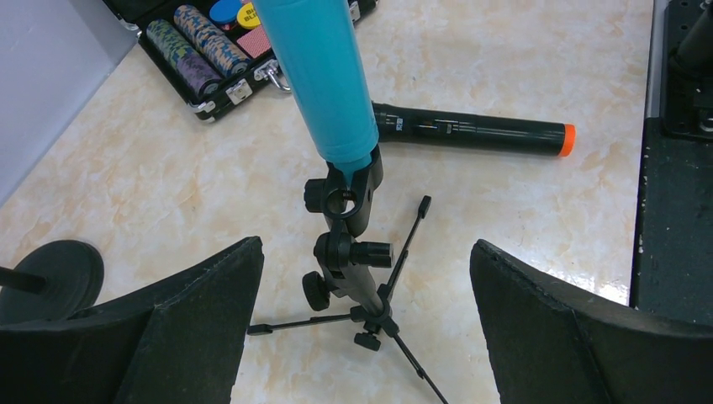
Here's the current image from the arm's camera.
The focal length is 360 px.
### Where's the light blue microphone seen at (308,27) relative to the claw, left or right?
left

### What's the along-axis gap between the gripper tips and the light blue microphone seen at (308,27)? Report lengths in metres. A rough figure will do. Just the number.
0.05

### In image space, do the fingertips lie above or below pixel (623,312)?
above

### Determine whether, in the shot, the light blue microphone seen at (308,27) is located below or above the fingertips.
above

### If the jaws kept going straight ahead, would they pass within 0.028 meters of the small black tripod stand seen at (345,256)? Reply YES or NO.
YES

